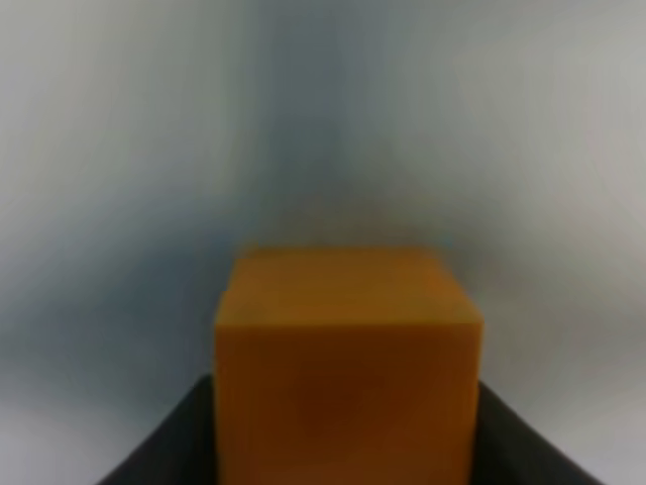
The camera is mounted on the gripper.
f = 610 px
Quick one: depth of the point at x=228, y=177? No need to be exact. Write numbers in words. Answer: One hundred twenty-eight millimetres
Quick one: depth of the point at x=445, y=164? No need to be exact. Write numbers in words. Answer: One hundred thirty millimetres
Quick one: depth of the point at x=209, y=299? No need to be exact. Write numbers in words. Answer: One hundred thirty-seven millimetres
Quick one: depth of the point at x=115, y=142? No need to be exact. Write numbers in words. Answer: One hundred twenty-five millimetres
